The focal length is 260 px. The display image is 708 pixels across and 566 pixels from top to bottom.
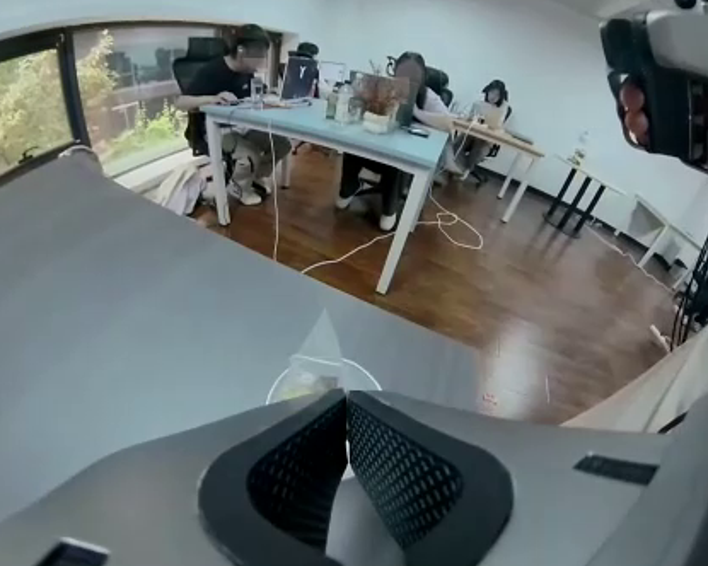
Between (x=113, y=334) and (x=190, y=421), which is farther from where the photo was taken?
(x=113, y=334)

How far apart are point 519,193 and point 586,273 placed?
104.9cm

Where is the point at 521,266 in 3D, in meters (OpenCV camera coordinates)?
(1.349, -0.110, 1.866)

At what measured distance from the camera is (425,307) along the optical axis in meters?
1.396

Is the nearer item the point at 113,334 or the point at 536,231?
the point at 113,334

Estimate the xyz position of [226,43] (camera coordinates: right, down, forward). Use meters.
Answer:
(-0.806, -1.496, 1.105)

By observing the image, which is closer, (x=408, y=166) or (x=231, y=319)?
(x=231, y=319)

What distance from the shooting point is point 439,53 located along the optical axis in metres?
2.591

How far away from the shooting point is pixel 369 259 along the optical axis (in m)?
1.582

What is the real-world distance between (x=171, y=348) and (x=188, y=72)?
74.00 inches

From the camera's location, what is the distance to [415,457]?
0.070 metres

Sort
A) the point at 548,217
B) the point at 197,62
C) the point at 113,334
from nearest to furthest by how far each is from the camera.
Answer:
the point at 113,334
the point at 197,62
the point at 548,217

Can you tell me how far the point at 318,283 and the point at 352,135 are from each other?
0.821m

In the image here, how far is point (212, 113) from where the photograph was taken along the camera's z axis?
102.5 centimetres

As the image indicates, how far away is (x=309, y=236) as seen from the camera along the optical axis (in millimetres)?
1642

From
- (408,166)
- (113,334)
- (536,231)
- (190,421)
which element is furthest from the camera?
(536,231)

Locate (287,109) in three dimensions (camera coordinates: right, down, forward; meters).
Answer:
(-0.335, -0.871, 1.099)

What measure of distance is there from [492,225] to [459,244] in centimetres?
66.0

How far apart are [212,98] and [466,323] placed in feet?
6.139

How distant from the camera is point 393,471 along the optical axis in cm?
7.5

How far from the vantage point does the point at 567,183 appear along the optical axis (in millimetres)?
2646

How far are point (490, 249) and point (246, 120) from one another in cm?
193.4

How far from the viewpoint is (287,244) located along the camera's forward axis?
1544 millimetres
